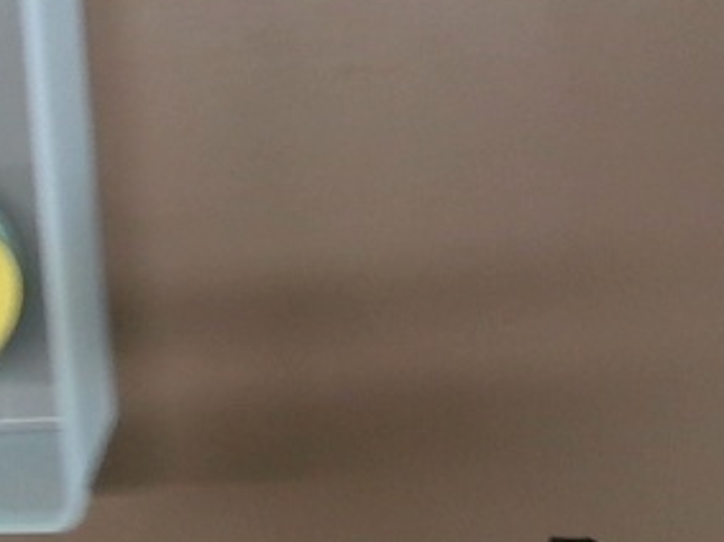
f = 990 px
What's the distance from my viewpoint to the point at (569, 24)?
0.505 m
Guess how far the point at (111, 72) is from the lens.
0.506 m
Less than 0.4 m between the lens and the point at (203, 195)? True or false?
false
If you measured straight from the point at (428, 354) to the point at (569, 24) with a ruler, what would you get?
0.188 m
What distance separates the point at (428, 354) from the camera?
0.540 m
